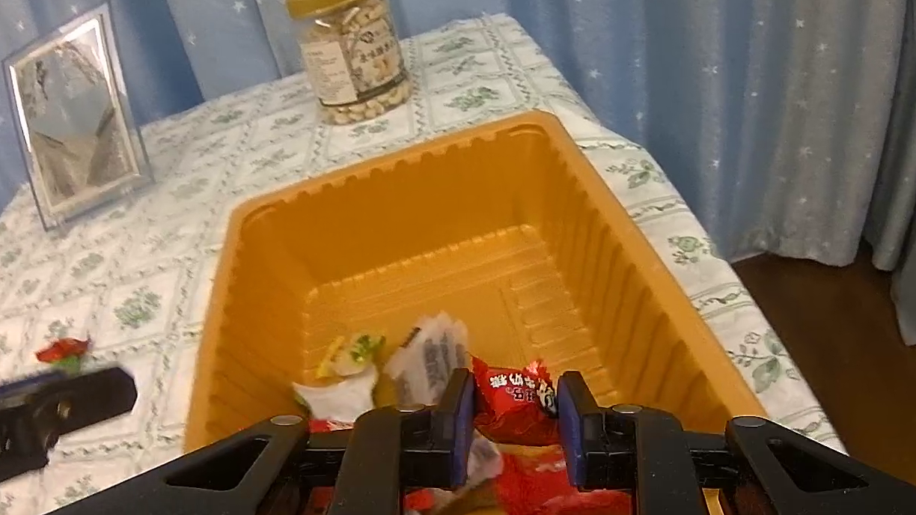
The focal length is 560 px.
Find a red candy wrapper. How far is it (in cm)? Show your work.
Pixel: (515, 395)
Endpoints: (515, 368), (515, 444)
Size in the image = 444 − 368 = 76 px
Physical size ≈ 1.9 cm
Distance = focal length × physical size ÷ size in the image = 560 × 1.9 ÷ 76 = 14.0 cm
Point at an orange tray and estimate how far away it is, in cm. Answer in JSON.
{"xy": [495, 227], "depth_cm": 35.9}
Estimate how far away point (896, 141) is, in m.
1.02
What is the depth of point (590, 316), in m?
0.28
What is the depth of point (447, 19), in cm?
73.0
